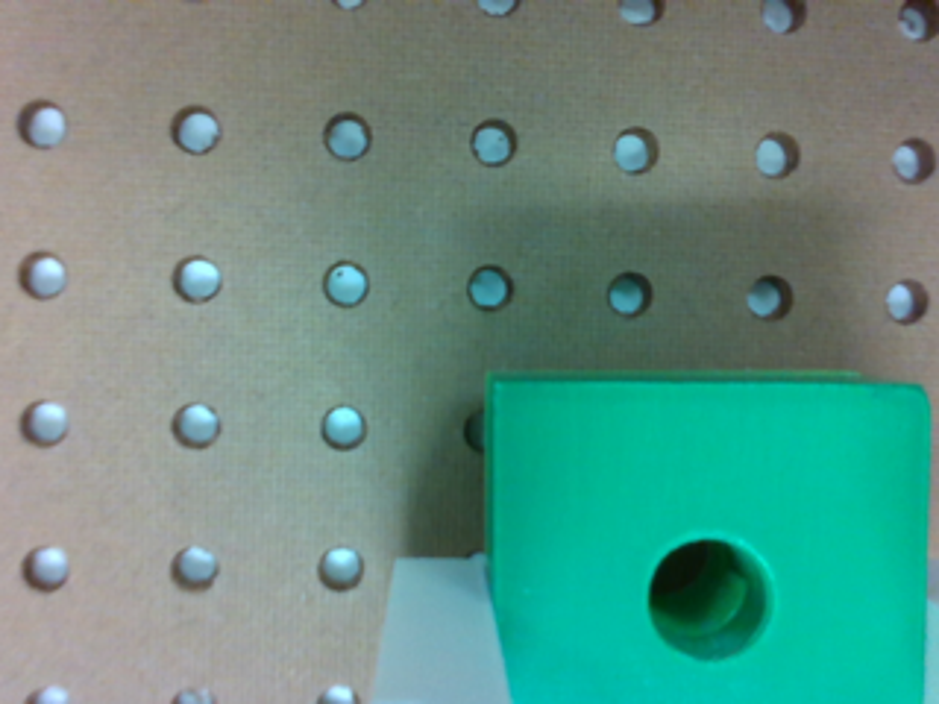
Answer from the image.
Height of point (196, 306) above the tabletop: 0.000 metres.
